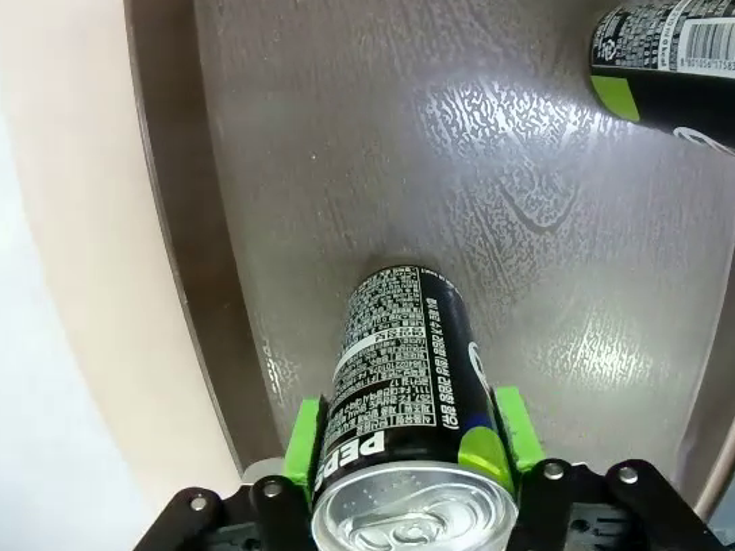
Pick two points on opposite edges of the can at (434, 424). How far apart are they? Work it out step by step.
Real size: about 4.5 cm
Edge pixels: (326, 424), (497, 424)
Apparent size = 497 - 326 = 171 px
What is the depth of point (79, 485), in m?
0.271
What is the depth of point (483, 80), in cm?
17.4
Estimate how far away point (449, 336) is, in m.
0.152
